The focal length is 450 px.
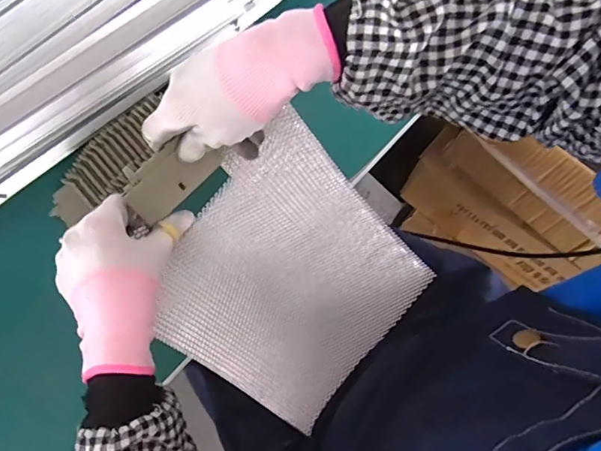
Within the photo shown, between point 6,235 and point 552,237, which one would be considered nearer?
point 6,235

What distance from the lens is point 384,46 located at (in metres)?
0.272

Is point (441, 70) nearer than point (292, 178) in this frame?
Yes

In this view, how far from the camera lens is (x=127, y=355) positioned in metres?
0.297

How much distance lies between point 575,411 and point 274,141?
30.3 cm

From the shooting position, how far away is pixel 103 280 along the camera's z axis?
303 millimetres

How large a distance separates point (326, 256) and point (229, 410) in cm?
24.4

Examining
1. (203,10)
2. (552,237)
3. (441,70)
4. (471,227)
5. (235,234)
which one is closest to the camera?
(441,70)

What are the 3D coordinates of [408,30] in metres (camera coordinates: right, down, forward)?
(0.063, -0.117, 0.281)

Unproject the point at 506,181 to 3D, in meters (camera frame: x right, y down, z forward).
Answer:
(0.305, -0.065, 0.711)

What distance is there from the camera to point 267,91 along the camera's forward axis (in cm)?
29.2

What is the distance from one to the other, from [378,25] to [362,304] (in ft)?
1.155

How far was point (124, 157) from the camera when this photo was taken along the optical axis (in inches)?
18.61

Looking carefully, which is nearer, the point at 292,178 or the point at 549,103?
the point at 549,103

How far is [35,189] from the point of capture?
51.2 cm

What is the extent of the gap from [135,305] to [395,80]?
0.233m

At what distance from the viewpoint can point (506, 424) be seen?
0.842 ft

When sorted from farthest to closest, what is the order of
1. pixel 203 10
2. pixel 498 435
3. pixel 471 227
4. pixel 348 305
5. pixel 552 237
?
pixel 471 227 → pixel 552 237 → pixel 348 305 → pixel 203 10 → pixel 498 435

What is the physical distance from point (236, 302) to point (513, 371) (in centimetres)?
27.3

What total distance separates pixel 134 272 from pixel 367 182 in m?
0.866

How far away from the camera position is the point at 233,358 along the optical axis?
485mm

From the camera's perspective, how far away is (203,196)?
1.313 ft

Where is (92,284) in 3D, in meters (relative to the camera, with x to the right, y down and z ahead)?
(-0.147, 0.042, 0.300)
